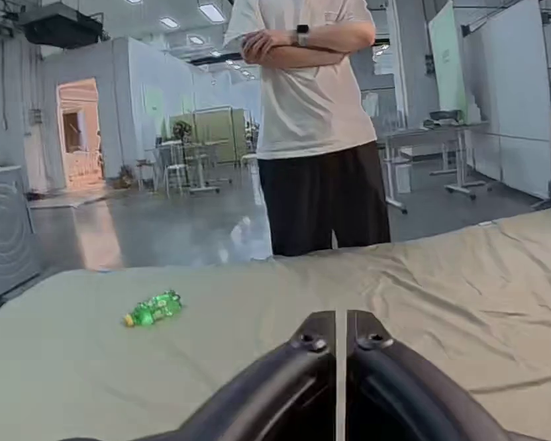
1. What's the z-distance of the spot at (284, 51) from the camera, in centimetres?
About 101.6 cm.
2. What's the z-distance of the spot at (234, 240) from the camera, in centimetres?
About 345.3 cm.
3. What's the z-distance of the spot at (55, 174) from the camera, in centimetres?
About 706.4 cm.
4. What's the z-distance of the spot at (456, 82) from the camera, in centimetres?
About 371.6 cm.
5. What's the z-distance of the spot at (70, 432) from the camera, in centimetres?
About 53.7 cm.
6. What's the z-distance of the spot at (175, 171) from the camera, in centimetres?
About 634.2 cm.
